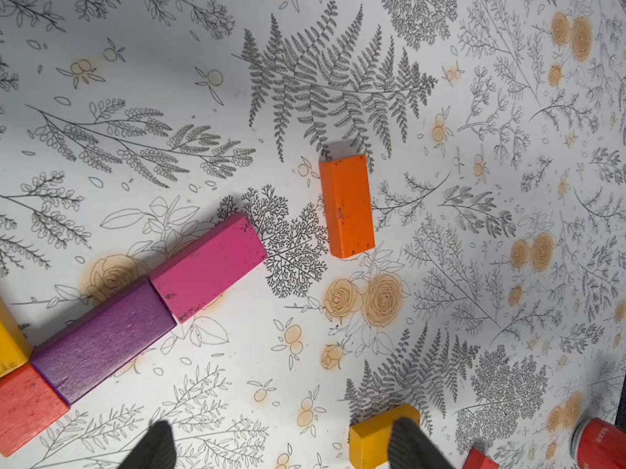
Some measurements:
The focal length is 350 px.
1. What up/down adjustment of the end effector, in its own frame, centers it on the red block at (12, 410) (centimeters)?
4.9 down
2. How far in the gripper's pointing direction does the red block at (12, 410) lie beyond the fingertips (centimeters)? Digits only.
4.6
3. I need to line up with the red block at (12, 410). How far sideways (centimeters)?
11.9 to the left
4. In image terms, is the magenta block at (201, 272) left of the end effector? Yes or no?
yes
